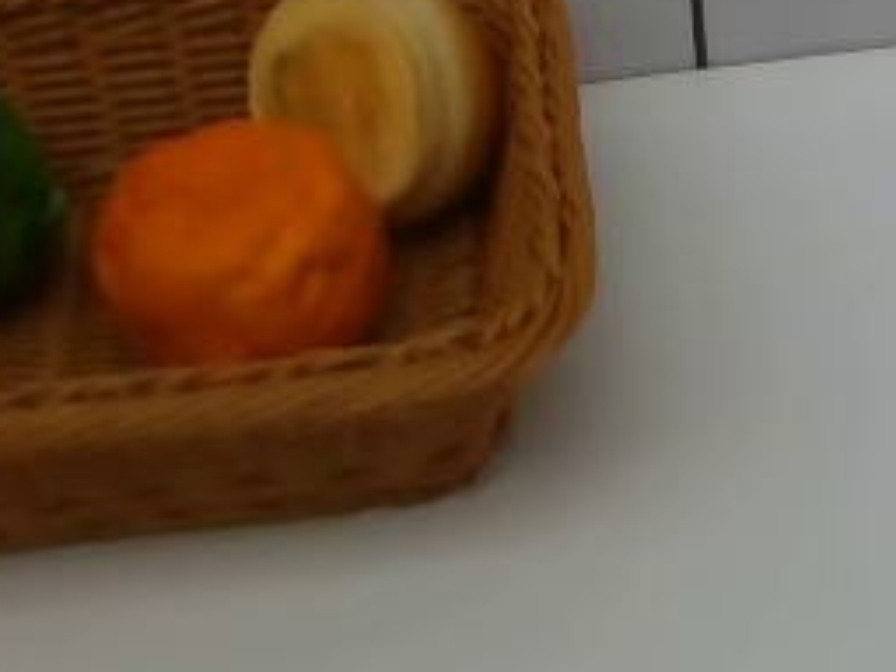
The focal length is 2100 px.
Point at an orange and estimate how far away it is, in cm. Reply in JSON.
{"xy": [239, 236], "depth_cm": 52.8}
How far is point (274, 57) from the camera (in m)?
0.579
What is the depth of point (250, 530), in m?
0.548
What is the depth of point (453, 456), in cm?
52.9
